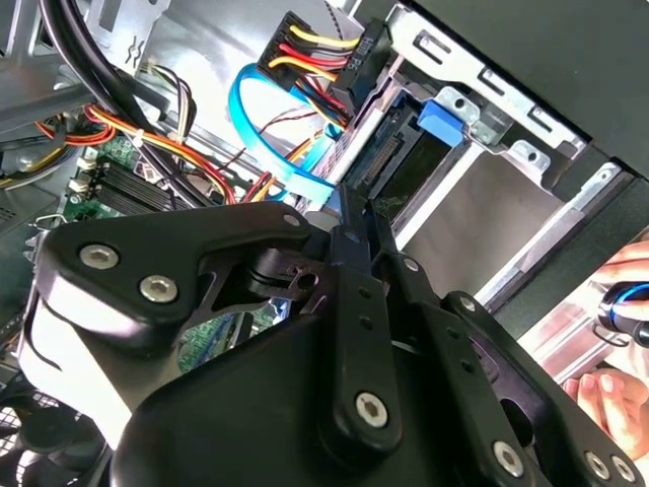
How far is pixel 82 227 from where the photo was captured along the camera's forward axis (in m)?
0.07

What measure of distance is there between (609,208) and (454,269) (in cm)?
10.1

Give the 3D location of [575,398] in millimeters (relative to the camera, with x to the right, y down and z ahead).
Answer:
(239, 149, 376)

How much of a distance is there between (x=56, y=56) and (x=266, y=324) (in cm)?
25.8

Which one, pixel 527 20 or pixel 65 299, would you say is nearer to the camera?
pixel 65 299

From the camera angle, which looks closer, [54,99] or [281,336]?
[281,336]

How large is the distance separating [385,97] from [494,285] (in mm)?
89

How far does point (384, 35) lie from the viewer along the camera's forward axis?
116mm

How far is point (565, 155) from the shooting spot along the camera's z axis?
14.3cm

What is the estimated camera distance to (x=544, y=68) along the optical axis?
122 mm

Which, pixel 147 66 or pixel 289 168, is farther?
pixel 147 66

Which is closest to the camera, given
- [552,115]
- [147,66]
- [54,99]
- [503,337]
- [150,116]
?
[503,337]

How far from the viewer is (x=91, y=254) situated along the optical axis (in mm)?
71

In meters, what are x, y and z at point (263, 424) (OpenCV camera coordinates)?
(-0.009, 0.028, 0.061)

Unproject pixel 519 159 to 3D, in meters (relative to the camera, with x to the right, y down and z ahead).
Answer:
(0.075, -0.031, 0.152)

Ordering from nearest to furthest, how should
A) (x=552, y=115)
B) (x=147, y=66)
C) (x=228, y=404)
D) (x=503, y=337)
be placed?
(x=228, y=404) → (x=503, y=337) → (x=552, y=115) → (x=147, y=66)

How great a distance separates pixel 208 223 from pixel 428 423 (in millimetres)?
63

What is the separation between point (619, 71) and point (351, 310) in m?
0.11

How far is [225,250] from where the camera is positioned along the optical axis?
9.2 cm

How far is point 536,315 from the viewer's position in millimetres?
166

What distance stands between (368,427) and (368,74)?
0.10 meters

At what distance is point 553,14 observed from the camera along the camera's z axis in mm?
115

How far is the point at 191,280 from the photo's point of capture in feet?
0.25
